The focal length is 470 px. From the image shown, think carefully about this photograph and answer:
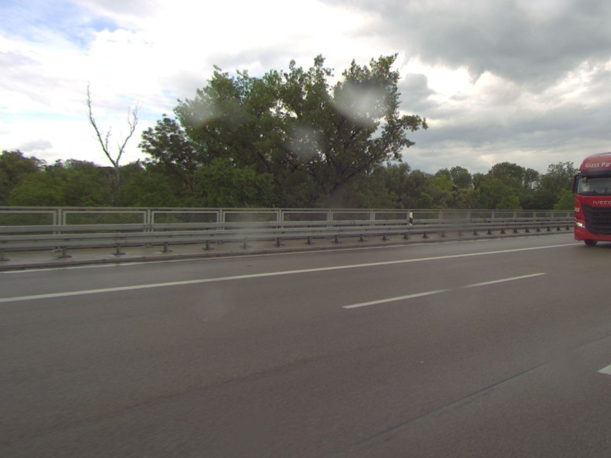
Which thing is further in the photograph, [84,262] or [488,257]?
[488,257]

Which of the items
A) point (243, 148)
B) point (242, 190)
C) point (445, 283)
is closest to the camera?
point (445, 283)

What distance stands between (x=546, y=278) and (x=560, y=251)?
708 centimetres

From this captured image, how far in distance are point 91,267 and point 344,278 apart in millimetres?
6171

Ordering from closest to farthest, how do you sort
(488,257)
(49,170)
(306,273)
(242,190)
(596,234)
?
(306,273)
(488,257)
(596,234)
(242,190)
(49,170)

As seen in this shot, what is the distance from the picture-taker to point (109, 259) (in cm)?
1342

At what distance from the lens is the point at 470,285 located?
889 centimetres

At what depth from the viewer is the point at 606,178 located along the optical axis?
63.0 feet

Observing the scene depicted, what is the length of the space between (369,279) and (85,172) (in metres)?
30.7

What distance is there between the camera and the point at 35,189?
27.8 meters

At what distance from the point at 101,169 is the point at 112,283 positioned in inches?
1101

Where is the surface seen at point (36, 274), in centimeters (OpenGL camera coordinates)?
(-575, -92, -1103)

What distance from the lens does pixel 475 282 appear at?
9322mm

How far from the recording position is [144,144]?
50.7 meters

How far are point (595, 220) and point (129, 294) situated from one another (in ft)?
57.8

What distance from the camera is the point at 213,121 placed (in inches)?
1428

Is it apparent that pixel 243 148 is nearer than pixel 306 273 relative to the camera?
No

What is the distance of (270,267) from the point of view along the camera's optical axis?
38.9 ft

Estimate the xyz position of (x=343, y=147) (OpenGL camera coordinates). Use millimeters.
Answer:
(2836, 5851, -35098)

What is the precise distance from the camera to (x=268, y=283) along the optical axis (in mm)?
9551

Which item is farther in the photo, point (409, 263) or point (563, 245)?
point (563, 245)

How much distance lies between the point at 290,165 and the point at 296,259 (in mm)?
25635

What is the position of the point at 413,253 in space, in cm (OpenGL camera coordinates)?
(360, -78, -1554)
